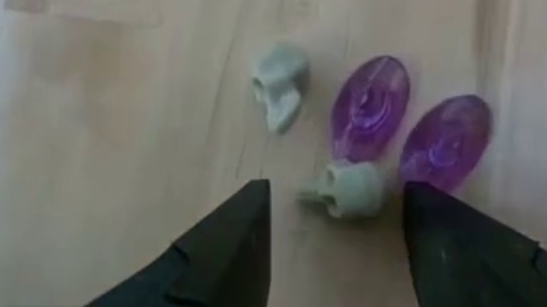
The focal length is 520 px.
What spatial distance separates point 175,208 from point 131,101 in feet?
0.090

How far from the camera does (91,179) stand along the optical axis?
4.94 inches

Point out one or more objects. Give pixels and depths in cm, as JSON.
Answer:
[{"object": "greyish trinket", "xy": [354, 192], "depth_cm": 10.7}]

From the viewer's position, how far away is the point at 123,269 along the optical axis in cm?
12.3

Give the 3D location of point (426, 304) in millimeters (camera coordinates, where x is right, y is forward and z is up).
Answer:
(27, 94, -27)

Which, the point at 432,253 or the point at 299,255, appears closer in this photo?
the point at 432,253

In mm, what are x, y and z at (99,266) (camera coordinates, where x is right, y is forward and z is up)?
(-40, 124, -26)

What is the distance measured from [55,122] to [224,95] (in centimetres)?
4.3

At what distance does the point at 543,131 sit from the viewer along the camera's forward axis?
0.350ft

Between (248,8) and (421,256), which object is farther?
(248,8)

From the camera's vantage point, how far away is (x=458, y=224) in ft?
0.274

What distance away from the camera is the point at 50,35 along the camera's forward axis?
12.9cm

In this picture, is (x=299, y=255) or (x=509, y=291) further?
(x=299, y=255)

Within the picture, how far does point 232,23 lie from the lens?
12.0 cm

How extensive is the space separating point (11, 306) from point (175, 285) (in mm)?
83

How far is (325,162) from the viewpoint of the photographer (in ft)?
0.377

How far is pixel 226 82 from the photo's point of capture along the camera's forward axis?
12.0cm
